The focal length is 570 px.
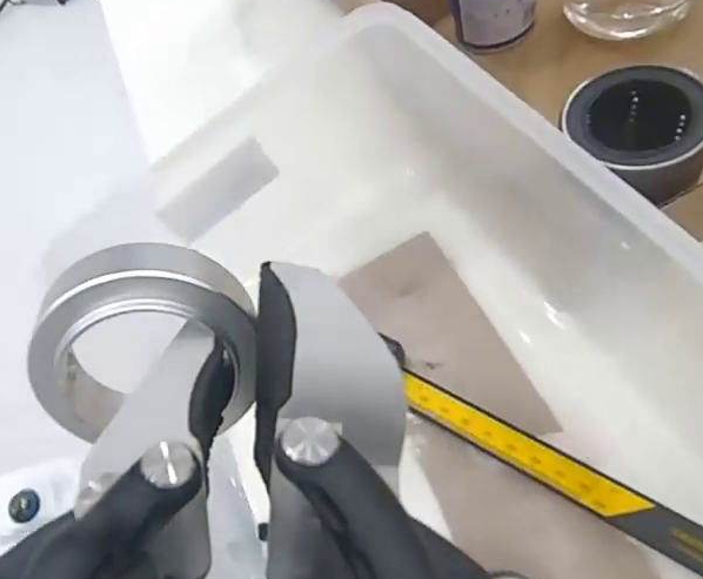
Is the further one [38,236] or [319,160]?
[38,236]

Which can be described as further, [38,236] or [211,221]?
[38,236]

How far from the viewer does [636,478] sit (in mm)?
233

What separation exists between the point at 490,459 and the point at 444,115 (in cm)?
14.8

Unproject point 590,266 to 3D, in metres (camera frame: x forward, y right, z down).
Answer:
(0.235, 0.091, -0.008)

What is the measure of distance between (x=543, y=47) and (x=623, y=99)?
122 millimetres

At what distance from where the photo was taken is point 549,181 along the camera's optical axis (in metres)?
0.218

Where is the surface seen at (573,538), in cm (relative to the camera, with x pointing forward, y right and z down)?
(22.8, 8.5, 9.6)

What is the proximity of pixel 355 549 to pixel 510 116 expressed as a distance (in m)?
0.174

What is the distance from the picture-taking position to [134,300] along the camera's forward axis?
10.9 cm

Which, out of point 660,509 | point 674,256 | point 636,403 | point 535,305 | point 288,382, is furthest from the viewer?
point 535,305

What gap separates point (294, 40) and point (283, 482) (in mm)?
383

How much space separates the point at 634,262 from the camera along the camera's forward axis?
0.202 meters

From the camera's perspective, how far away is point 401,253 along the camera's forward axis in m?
0.305

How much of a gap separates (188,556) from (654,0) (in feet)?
1.089

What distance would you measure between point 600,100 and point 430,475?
16.3cm

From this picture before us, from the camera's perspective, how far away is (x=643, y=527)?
0.712 ft

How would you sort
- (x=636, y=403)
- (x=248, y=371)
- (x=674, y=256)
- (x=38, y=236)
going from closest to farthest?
(x=248, y=371)
(x=674, y=256)
(x=636, y=403)
(x=38, y=236)

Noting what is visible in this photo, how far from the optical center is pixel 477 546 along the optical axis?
233 mm

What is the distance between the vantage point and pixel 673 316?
0.202 meters

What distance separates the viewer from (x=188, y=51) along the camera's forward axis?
1.435ft

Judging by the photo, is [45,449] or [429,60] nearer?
[429,60]

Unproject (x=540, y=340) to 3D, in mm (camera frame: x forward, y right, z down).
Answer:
(267, 83, 23)
